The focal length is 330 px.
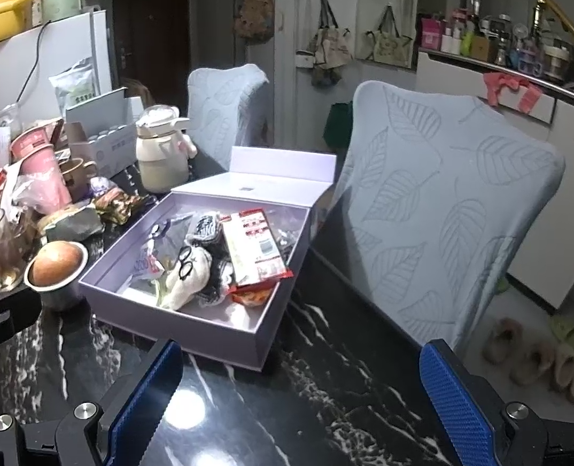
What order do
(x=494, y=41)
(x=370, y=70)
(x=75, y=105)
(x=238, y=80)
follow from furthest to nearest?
1. (x=370, y=70)
2. (x=494, y=41)
3. (x=238, y=80)
4. (x=75, y=105)

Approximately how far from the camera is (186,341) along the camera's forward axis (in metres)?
0.305

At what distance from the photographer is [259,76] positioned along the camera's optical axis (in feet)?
2.356

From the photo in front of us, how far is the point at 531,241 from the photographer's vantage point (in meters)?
1.215

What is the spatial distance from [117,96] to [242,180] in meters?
0.459

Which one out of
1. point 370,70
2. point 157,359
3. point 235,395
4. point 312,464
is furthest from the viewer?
point 370,70

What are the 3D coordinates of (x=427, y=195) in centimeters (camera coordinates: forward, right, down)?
(54.7, 25.0, -6.9)

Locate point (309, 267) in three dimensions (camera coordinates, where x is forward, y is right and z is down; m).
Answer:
(0.430, 0.030, 0.045)

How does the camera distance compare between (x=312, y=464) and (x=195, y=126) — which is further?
(x=195, y=126)

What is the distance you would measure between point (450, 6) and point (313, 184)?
1.689 m

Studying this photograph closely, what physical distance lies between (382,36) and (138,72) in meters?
2.715

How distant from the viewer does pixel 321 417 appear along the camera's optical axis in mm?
257

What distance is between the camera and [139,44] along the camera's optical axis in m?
3.059

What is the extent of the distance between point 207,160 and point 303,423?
2.088 feet

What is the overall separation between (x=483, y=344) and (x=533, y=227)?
23.09 inches

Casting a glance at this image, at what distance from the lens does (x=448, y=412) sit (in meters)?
0.082

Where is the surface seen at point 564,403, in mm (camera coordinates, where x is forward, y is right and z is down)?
(810, 1080, 657)

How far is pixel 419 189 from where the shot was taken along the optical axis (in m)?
0.559

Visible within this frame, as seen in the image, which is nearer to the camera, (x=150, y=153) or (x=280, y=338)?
(x=280, y=338)

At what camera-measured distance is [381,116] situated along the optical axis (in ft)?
2.006

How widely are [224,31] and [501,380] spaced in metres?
3.534

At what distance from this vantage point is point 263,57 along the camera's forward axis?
6.936ft

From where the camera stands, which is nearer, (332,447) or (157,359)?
(157,359)
